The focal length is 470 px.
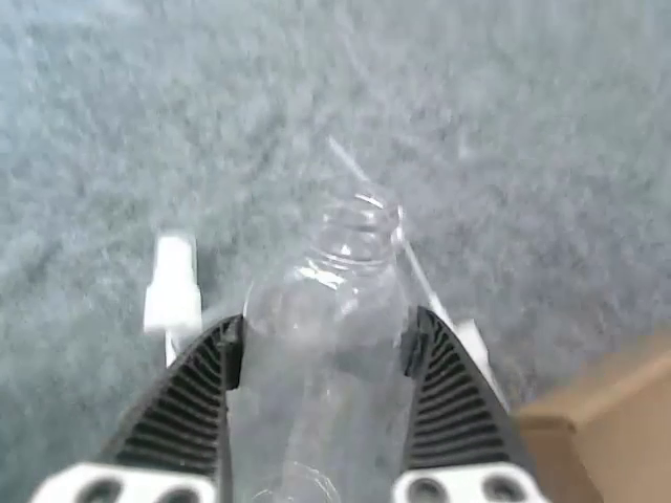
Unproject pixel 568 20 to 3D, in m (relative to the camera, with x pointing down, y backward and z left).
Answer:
(-0.155, -0.325, -0.162)

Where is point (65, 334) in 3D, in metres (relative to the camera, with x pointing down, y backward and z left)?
(0.038, -0.210, 0.116)

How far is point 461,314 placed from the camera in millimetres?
237

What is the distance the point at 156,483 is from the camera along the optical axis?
72 millimetres

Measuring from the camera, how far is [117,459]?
0.252 feet

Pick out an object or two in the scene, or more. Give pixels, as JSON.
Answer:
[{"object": "open-necked bottle", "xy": [332, 275]}]

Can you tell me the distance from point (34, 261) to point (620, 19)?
1.292 ft

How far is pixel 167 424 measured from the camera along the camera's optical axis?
0.284 ft

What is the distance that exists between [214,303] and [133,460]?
148mm

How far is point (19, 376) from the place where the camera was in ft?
0.66

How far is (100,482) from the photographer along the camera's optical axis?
0.07 metres

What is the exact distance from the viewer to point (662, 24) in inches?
13.20

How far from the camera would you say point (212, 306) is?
0.731ft
